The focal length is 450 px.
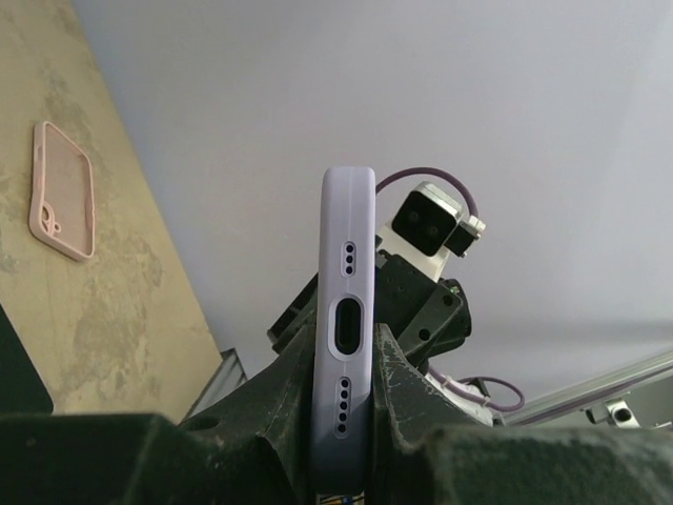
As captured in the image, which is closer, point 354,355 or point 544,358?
point 354,355

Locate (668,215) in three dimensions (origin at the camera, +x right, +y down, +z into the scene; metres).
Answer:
(0.584, -0.066, 0.746)

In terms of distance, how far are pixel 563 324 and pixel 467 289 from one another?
191 mm

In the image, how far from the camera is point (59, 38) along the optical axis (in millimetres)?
627

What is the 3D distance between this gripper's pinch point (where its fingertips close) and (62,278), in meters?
0.416

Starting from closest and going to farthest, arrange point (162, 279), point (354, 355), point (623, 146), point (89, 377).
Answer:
point (354, 355) < point (89, 377) < point (162, 279) < point (623, 146)

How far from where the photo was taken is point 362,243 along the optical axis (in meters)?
0.095

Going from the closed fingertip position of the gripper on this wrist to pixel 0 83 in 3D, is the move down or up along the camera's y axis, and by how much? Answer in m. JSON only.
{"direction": "up", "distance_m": 0.195}

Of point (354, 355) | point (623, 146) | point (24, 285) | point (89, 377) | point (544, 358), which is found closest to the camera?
point (354, 355)

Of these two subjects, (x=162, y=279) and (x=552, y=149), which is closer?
(x=162, y=279)

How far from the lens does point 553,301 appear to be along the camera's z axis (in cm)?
78.1

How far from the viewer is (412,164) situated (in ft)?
2.474

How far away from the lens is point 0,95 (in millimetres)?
472

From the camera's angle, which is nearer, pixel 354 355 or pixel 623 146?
pixel 354 355

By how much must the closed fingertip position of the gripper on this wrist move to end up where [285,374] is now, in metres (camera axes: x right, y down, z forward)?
(-0.015, 0.000, -0.050)

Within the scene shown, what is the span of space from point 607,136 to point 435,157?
295 mm

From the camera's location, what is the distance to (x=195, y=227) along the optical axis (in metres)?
0.783

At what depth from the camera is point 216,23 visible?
731 millimetres

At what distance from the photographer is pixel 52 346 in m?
0.417

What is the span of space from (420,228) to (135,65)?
627mm

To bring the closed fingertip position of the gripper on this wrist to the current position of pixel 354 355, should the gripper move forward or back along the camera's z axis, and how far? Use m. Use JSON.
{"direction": "back", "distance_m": 0.056}

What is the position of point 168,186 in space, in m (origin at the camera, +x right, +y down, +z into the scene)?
(-0.276, -0.109, 0.772)

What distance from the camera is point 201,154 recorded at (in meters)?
0.763

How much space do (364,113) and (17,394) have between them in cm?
58.7

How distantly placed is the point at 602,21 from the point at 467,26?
22.1cm

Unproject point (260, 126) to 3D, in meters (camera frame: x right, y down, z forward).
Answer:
(-0.123, -0.206, 0.753)

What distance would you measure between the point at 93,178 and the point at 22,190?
134 mm
